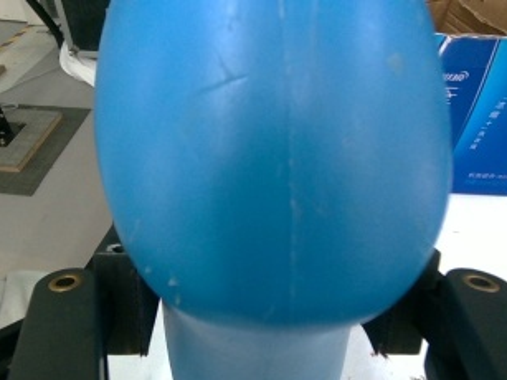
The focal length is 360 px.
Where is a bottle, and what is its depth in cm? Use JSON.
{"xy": [274, 166], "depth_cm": 4.8}
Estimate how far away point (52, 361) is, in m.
0.050
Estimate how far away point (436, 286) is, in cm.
7.3
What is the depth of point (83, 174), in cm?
138.2
